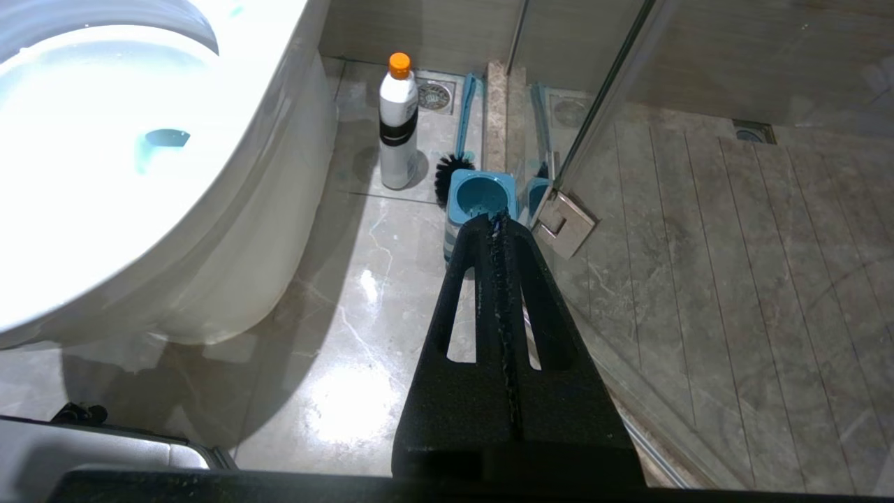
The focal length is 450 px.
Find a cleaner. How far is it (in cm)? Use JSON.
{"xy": [399, 95], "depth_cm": 69.5}
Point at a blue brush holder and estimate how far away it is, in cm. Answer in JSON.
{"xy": [482, 191], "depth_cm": 72.1}
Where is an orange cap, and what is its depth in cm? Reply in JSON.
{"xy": [399, 63], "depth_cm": 66.6}
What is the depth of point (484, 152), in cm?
90.0
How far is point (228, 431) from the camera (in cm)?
64.5
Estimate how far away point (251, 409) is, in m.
0.66
